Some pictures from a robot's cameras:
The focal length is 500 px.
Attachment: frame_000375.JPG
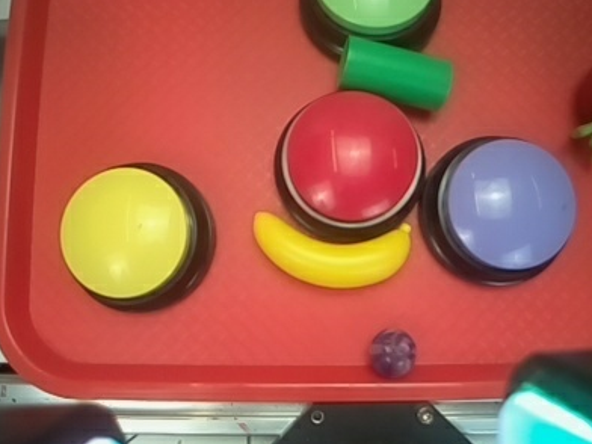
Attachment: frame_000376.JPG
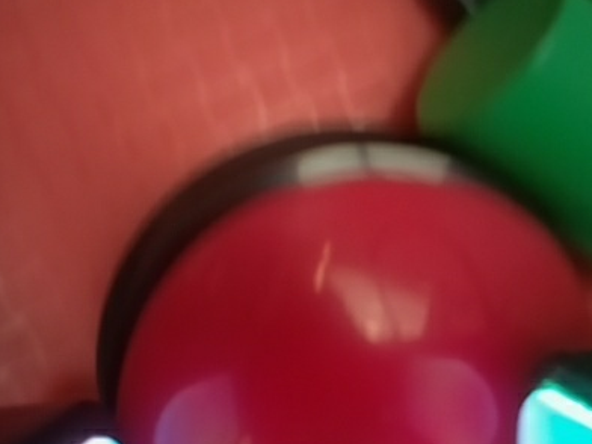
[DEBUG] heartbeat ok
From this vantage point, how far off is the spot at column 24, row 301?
8.7 cm
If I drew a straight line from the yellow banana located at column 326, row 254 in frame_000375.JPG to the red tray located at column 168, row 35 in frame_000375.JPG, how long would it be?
16.8 cm
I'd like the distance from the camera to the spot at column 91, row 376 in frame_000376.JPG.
8.9 cm
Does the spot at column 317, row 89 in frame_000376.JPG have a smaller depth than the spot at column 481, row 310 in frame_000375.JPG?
yep
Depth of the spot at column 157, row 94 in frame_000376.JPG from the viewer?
8.5 cm
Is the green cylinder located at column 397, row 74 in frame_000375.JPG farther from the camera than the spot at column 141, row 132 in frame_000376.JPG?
yep
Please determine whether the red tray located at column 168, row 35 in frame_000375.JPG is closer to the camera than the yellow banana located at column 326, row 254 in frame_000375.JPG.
nope
